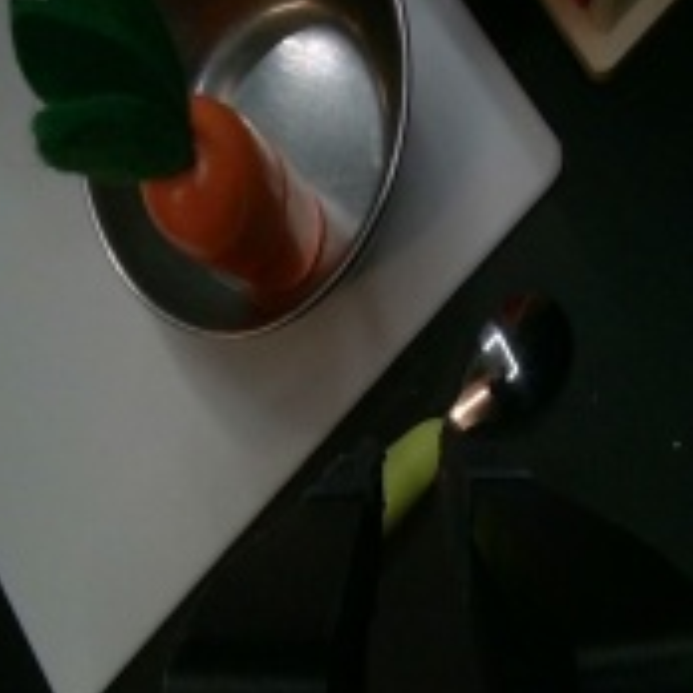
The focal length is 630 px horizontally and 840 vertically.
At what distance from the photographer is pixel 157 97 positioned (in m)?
0.145

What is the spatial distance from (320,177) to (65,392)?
13.2cm

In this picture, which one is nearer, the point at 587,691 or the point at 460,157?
the point at 587,691

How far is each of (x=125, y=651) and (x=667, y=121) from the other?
255mm

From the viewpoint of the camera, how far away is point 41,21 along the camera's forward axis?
4.86 inches

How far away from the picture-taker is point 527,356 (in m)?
0.215

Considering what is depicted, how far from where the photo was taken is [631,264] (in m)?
0.211

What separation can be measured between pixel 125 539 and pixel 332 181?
13.8cm

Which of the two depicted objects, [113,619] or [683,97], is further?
[113,619]

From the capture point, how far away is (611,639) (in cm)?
7.0

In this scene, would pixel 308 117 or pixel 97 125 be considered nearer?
pixel 97 125

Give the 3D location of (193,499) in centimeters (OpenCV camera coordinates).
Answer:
(-6.1, 4.6, 25.2)

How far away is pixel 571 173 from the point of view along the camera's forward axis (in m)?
0.219

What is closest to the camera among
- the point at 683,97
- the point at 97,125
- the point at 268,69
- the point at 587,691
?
the point at 587,691

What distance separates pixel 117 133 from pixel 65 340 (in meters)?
0.162

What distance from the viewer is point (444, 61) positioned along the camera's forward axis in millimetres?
235

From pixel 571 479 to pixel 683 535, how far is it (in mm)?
38

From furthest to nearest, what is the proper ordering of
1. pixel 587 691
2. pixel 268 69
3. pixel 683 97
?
pixel 268 69 → pixel 683 97 → pixel 587 691

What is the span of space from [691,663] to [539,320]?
15.5cm

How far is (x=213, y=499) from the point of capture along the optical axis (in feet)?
0.818

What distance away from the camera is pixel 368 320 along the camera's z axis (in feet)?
0.775

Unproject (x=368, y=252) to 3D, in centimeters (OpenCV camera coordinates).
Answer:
(0.9, -2.6, 23.8)

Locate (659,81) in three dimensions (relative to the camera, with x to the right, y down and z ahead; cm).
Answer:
(10.8, -6.9, 21.3)
